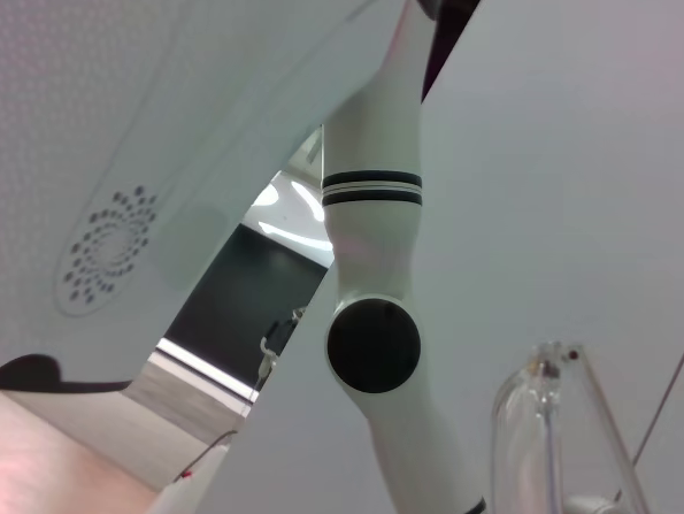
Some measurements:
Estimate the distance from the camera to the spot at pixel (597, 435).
75 centimeters
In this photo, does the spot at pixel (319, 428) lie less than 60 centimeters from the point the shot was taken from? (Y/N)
N
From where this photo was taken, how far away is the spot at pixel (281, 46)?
26 centimeters
